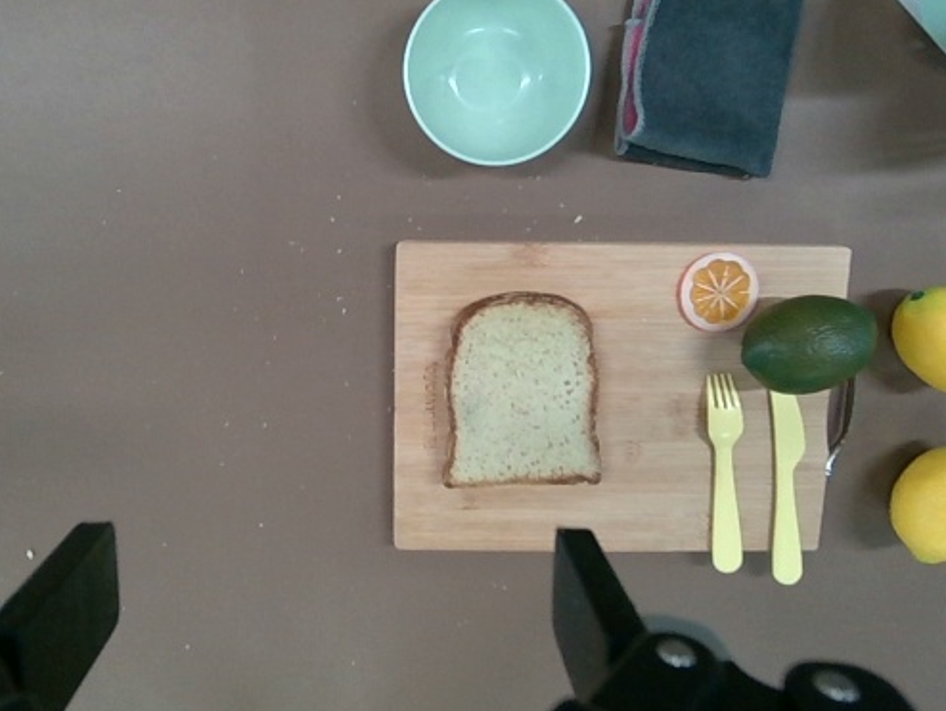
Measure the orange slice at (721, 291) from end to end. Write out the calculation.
Real size ≈ 5.7 cm
Endpoints: (680, 291), (759, 291)
Size in pixels = 759 - 680 = 79 px
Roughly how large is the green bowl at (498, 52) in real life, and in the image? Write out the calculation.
Real size ≈ 11.8 cm
Endpoints: (429, 137), (563, 2)
Size in pixels = √((563 - 429)² + (137 - 2)²) = 190 px
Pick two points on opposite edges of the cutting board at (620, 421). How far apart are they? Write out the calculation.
Real size ≈ 23.8 cm
Endpoints: (620, 551), (622, 244)
Size in pixels = √((622 - 620)² + (551 - 244)²) = 307 px
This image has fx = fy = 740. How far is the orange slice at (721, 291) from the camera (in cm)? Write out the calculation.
Depth = focal length × real size / size in pixels = 740 × 5.7 / 79 = 53.4 cm
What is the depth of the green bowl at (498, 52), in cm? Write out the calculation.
Depth = focal length × real size / size in pixels = 740 × 11.8 / 190 = 46.0 cm
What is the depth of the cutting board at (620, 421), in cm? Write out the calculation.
Depth = focal length × real size / size in pixels = 740 × 23.8 / 307 = 57.4 cm
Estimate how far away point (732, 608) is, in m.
0.588
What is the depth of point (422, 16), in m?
0.467
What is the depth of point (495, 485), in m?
0.561
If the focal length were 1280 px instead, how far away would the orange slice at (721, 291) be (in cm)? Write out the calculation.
Depth = focal length × real size / size in pixels = 1280 × 5.7 / 79 = 92.4 cm
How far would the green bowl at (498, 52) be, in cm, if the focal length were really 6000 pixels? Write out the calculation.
Depth = focal length × real size / size in pixels = 6000 × 11.8 / 190 = 372.6 cm
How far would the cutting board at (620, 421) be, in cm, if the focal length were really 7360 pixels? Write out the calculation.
Depth = focal length × real size / size in pixels = 7360 × 23.8 / 307 = 570.6 cm
